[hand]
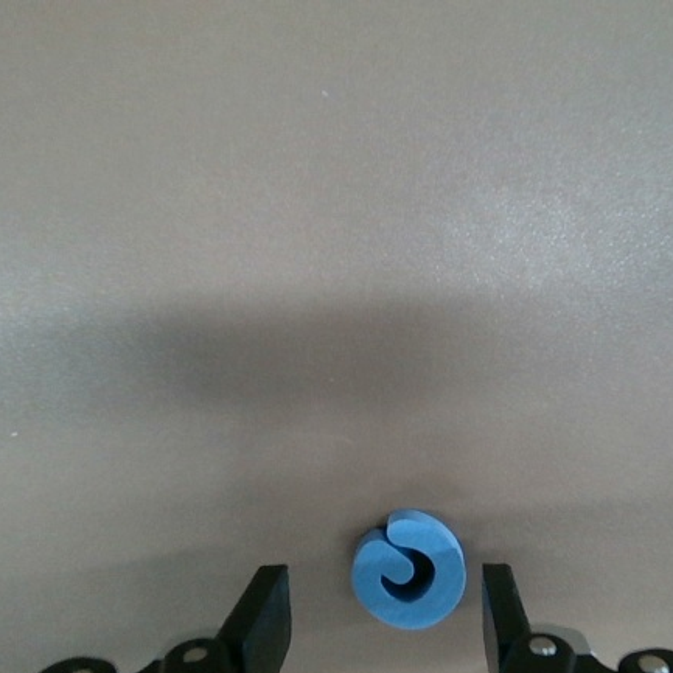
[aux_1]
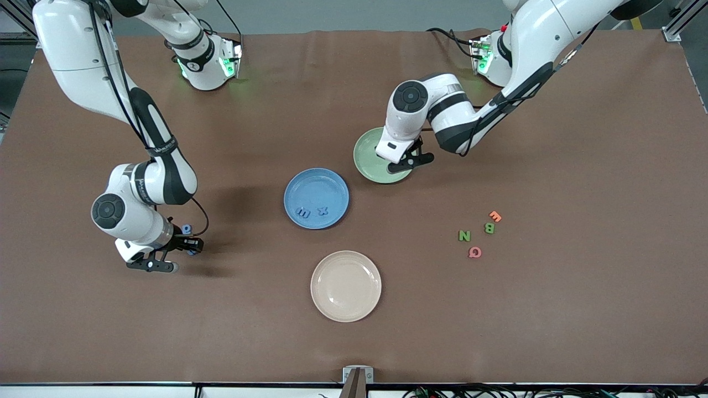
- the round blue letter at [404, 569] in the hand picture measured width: 3.2 centimeters
